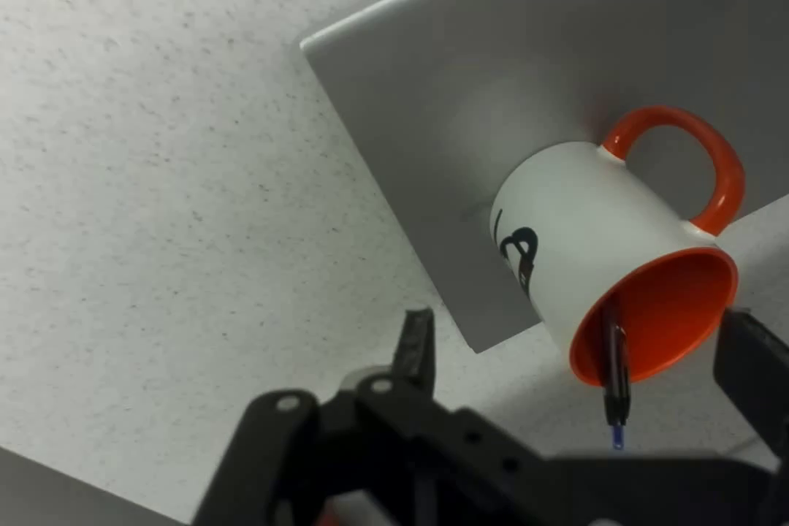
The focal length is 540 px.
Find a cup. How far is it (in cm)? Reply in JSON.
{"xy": [595, 242], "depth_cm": 22.5}
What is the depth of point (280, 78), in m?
0.232
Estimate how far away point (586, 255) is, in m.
0.225
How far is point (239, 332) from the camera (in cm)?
31.1
